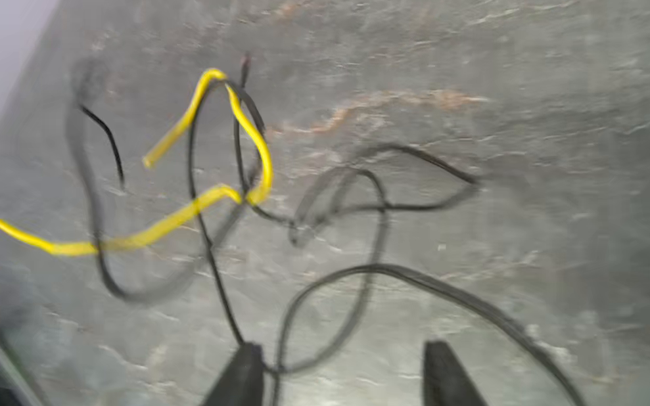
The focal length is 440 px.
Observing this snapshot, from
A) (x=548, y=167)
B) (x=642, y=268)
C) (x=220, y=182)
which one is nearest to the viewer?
(x=642, y=268)

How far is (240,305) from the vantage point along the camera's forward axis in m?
0.312

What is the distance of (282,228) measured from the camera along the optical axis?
12.01 inches

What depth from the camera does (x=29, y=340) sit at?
431 millimetres

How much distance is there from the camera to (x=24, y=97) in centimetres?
55.6

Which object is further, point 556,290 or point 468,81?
point 468,81

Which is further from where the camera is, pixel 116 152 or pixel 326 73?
pixel 116 152

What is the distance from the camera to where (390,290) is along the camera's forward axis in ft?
0.846

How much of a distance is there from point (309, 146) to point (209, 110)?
11.1 centimetres

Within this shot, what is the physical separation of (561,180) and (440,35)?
0.361 ft

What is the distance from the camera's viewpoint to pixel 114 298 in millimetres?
382

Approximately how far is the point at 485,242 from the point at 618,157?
0.244 ft

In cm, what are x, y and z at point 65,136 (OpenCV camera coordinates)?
(-27.8, -6.9, 48.2)

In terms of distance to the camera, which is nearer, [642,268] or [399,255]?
[642,268]

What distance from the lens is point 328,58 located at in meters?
0.311

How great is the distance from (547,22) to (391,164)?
4.63 inches

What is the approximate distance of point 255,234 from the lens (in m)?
0.316

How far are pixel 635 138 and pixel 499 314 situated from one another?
0.102 m

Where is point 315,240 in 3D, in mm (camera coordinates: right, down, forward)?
(-5, 20, 289)

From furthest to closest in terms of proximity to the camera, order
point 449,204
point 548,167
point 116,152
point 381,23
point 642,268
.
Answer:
point 116,152 → point 381,23 → point 449,204 → point 548,167 → point 642,268

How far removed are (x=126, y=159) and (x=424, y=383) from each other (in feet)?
1.256

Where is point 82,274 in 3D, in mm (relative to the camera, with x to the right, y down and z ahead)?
(-210, 54, 411)

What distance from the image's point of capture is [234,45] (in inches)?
14.53
